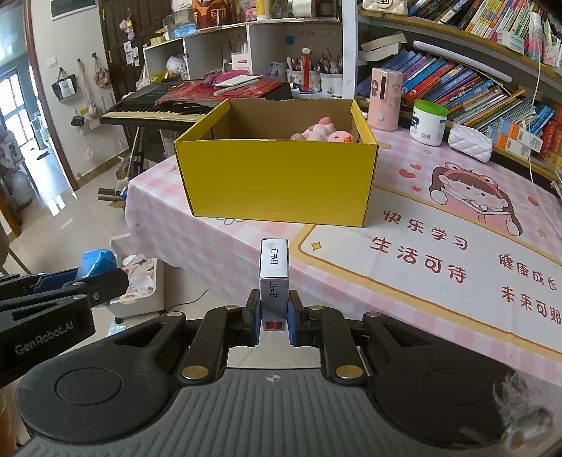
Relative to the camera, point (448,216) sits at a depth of 35 cm.
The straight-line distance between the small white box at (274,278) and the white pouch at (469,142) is 66 cm.
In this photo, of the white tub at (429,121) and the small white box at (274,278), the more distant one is the white tub.
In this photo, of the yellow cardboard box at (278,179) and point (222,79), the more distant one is point (222,79).
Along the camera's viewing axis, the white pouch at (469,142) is 49 cm out.
